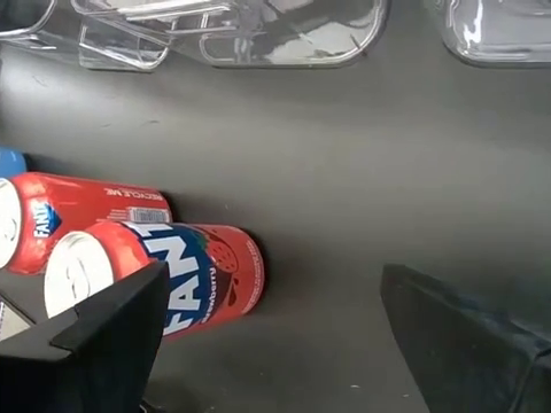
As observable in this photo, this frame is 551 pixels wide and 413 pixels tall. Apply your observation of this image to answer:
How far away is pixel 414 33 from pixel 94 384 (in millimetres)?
238

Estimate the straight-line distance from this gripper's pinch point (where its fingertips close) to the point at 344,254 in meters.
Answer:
0.14

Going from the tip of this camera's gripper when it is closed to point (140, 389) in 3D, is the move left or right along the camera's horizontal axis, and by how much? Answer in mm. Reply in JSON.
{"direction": "left", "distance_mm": 30}

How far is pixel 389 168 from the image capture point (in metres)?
0.23

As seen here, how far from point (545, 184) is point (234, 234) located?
6.69 inches

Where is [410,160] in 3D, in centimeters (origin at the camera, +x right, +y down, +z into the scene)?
(7.7, -2.7, 22.3)

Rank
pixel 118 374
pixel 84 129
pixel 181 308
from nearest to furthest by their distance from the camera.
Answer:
pixel 118 374 → pixel 181 308 → pixel 84 129

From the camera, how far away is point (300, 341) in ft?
0.82

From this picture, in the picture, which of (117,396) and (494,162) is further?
(494,162)

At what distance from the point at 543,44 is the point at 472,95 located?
36 millimetres

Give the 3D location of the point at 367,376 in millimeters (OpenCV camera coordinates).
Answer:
(55, 103, 229)

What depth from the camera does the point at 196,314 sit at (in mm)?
196

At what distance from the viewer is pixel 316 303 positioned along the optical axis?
24.6cm

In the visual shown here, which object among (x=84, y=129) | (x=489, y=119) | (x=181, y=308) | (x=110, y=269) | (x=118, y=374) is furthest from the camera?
(x=84, y=129)

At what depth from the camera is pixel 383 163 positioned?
0.23 m

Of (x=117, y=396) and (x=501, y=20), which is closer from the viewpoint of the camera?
(x=117, y=396)

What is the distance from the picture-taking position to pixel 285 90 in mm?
264

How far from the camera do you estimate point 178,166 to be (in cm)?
31.1

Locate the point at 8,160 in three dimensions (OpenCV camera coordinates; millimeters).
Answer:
(-310, -54, 404)

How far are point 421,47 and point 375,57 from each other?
0.03 m

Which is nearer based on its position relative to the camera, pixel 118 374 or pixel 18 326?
pixel 118 374

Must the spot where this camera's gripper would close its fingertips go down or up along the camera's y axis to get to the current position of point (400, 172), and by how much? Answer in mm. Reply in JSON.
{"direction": "up", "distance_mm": 39}

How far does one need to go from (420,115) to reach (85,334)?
211mm

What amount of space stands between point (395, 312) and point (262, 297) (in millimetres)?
174

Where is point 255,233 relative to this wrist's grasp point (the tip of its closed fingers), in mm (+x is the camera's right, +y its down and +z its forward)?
(-15, 0, 161)

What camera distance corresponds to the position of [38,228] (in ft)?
0.67

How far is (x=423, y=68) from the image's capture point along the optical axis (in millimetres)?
222
